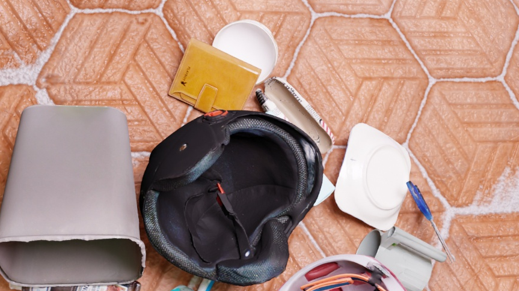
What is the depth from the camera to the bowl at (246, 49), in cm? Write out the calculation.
Edges: (222, 27), (272, 70)
Actual size parallel to the image plane ≈ 11.4 cm
Size in pixels = sqrt((272 - 222)^2 + (70 - 27)^2) = 66 px
Focal length ≈ 550 px
Depth = focal length * actual size / size in pixels = 550 * 11.4 / 66 = 95.0 cm
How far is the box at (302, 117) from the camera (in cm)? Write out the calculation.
Edges: (263, 83), (330, 150)
Actual size parallel to the image plane ≈ 16.3 cm
Size in pixels = sqrt((330 - 263)^2 + (150 - 83)^2) = 95 px
Depth = focal length * actual size / size in pixels = 550 * 16.3 / 95 = 94.4 cm
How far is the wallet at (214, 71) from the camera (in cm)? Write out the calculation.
Edges: (179, 65), (247, 98)
Actual size parallel to the image plane ≈ 12.9 cm
Size in pixels = sqrt((247 - 179)^2 + (98 - 65)^2) = 76 px
Depth = focal length * actual size / size in pixels = 550 * 12.9 / 76 = 93.4 cm
